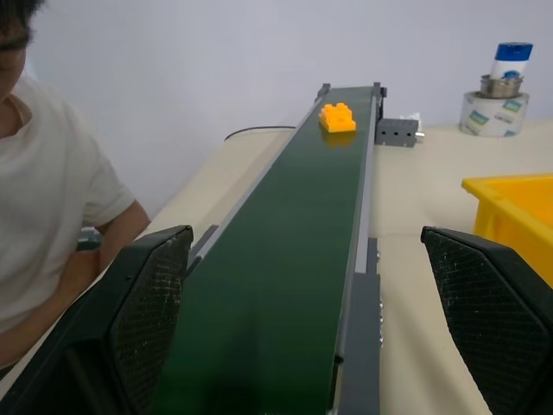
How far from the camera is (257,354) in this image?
0.136 meters

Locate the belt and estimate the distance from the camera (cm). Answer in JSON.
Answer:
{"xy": [295, 258], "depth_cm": 19.5}

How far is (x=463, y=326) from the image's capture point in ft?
0.271

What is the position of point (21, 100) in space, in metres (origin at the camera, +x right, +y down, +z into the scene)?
(-0.355, -0.151, 0.472)

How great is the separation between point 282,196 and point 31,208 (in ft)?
1.420

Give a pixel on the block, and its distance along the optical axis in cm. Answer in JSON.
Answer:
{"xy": [339, 117], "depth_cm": 42.1}

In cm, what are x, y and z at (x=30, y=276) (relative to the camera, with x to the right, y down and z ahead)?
(-38.8, 10.6, 53.6)

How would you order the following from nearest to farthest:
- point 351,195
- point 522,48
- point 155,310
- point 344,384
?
point 155,310, point 344,384, point 351,195, point 522,48

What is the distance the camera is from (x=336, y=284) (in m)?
0.172

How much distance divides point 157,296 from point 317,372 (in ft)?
0.255

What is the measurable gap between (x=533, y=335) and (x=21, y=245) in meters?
0.609

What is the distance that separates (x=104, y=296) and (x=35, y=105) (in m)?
0.564

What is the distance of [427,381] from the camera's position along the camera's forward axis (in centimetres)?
19.1

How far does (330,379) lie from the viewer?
0.124 metres

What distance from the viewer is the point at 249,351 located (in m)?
0.138

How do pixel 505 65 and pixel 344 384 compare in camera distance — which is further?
pixel 505 65

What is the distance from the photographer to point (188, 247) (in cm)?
10.2

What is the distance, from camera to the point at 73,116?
1.883ft

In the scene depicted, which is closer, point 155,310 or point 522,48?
point 155,310
